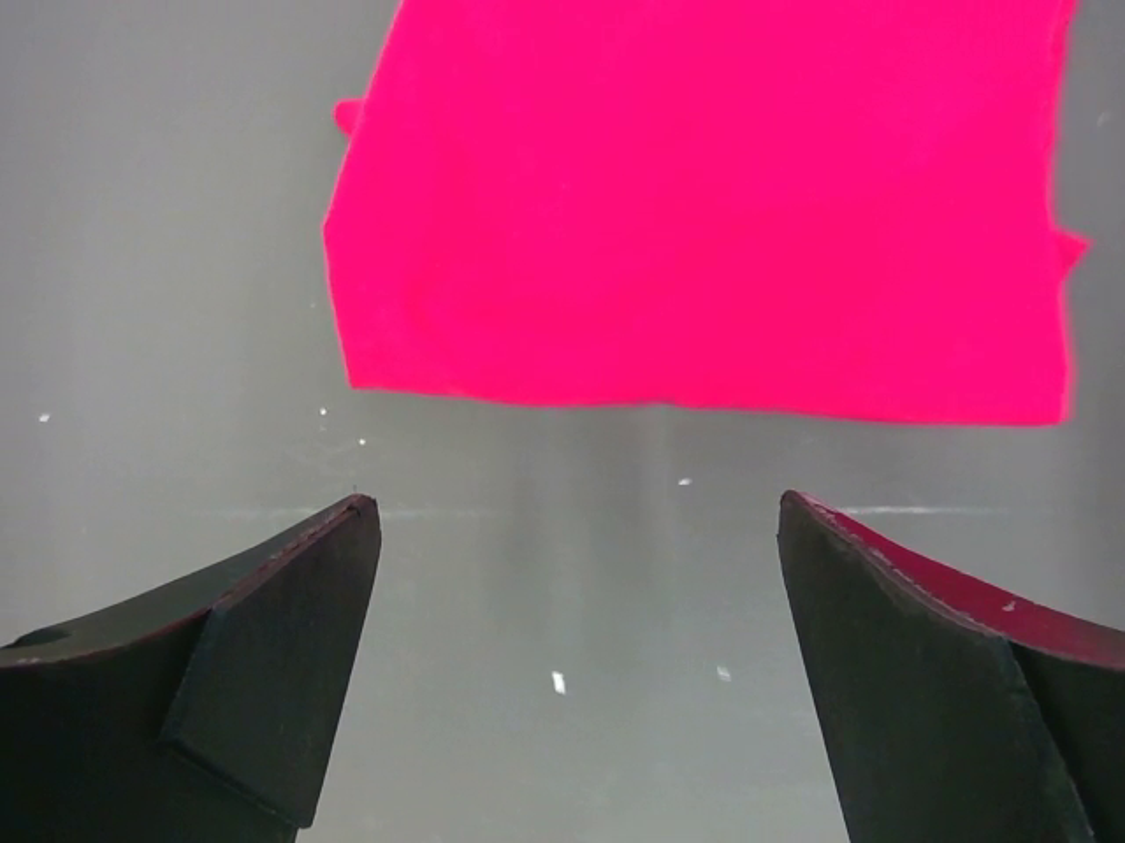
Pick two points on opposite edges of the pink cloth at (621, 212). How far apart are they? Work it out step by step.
True size ≈ 24.9 cm
Edge pixels: (329, 212), (1050, 212)
Size in the image = 1050 − 329 = 721 px
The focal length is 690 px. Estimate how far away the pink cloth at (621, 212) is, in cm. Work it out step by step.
Depth = focal length × true size / size in the image = 690 × 24.9 / 721 = 23.8 cm
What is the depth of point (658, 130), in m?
0.250
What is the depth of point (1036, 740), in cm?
6.4
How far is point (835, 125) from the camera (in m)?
0.242
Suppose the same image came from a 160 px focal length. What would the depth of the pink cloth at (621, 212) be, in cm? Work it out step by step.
Depth = focal length × true size / size in the image = 160 × 24.9 / 721 = 5.5 cm
